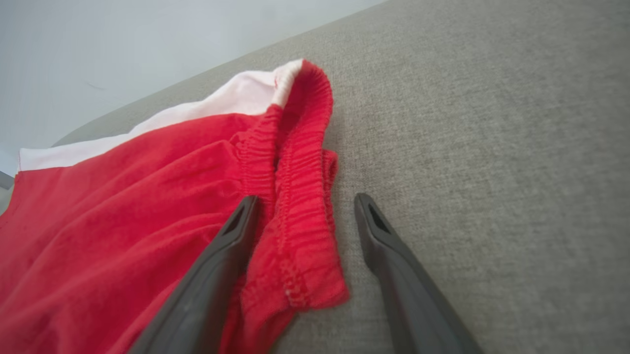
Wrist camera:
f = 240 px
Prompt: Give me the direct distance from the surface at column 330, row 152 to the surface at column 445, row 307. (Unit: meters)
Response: 0.071 m

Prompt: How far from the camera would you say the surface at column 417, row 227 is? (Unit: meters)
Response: 0.081 m

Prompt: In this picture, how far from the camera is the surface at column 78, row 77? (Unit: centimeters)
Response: 48.5 cm

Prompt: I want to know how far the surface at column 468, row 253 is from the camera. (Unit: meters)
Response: 0.072 m

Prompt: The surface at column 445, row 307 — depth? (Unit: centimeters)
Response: 6.1 cm

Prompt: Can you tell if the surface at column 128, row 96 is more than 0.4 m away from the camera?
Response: yes

